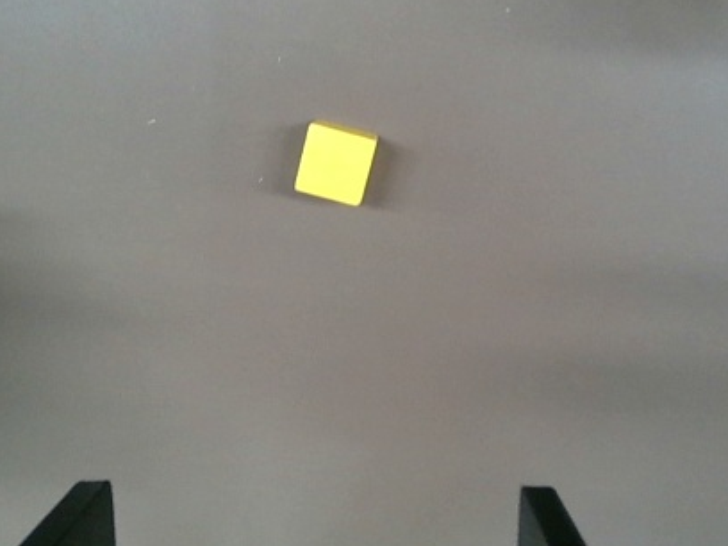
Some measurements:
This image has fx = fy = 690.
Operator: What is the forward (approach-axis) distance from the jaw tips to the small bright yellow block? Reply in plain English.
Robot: 34.3 cm from the fingertips.
